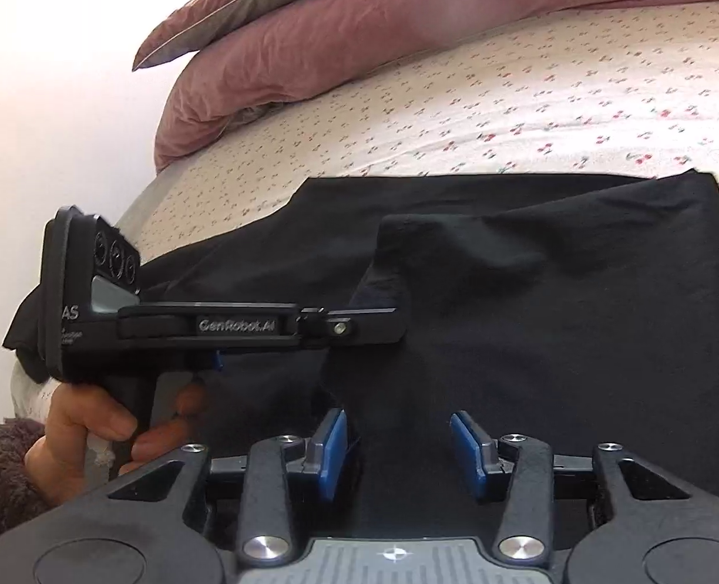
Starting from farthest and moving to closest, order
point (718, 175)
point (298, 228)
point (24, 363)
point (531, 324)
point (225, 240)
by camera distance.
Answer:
point (24, 363)
point (225, 240)
point (298, 228)
point (718, 175)
point (531, 324)

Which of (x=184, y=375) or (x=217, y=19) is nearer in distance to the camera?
(x=184, y=375)

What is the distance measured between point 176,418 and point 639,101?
421 mm

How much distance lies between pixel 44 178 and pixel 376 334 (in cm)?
157.3

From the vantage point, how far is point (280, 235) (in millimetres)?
403

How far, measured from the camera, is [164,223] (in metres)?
0.72

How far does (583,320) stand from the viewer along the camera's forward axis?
167 mm

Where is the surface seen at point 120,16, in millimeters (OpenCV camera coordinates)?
(-1005, -1136, 1327)

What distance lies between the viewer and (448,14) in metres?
0.55

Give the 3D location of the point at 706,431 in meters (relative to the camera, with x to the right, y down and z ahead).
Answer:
(0.123, 0.049, 0.114)

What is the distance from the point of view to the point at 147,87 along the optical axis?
1500mm

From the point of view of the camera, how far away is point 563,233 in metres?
0.19

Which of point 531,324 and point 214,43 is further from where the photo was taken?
point 214,43

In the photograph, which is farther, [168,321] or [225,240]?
[225,240]

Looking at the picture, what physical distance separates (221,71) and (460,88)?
54.2cm

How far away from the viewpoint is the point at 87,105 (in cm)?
130.0

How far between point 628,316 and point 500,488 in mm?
113

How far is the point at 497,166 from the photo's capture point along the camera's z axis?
0.32 metres

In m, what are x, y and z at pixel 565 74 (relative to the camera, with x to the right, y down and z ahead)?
(0.209, -0.232, 0.379)

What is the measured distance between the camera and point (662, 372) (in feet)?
0.44

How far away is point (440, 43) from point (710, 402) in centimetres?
64.1

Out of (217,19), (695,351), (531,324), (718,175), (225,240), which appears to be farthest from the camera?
(217,19)

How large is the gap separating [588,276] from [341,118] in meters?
0.50
